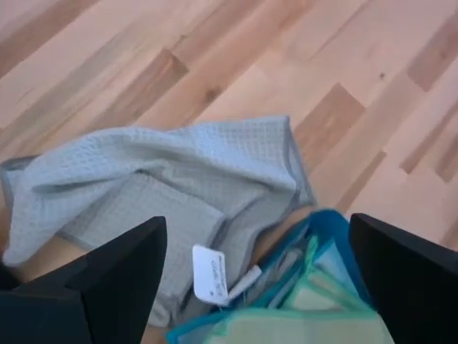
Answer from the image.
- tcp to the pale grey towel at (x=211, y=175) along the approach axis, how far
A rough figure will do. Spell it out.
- Twenty centimetres
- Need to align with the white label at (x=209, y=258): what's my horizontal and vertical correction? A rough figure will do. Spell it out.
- Left: three centimetres; down: eleven centimetres
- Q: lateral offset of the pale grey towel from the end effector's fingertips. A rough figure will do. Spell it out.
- Left: three centimetres
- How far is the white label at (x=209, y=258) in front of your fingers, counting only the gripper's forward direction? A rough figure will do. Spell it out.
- Thirteen centimetres
